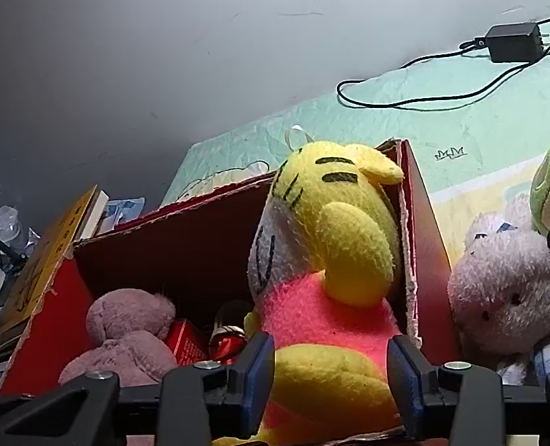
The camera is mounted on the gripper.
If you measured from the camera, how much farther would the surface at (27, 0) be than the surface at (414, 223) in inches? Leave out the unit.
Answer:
16.7
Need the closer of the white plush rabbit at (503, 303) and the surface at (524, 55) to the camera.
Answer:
white plush rabbit at (503, 303)
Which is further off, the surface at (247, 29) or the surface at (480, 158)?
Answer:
surface at (247, 29)
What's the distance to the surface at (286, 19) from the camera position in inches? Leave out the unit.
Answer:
25.6
